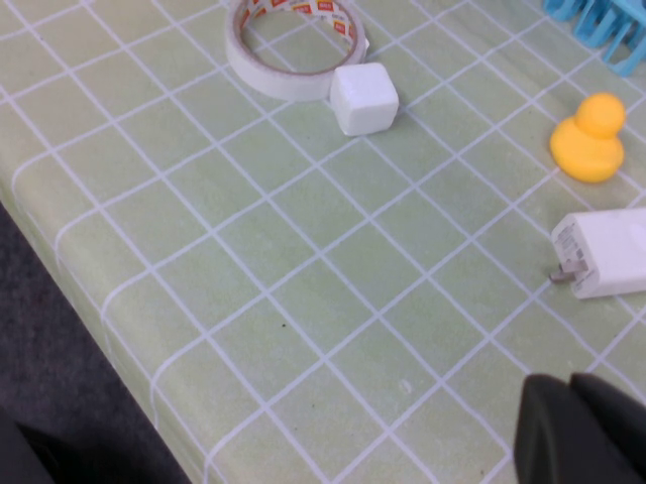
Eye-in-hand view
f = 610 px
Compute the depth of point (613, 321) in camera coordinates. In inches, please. approx. 14.2 inches
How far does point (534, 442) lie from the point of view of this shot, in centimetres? approx. 10.3 centimetres
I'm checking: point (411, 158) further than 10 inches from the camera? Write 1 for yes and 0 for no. 1
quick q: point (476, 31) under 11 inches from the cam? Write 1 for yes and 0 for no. 0
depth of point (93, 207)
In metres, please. approx. 0.352 metres
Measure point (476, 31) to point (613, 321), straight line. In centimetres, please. approx. 24.1 centimetres
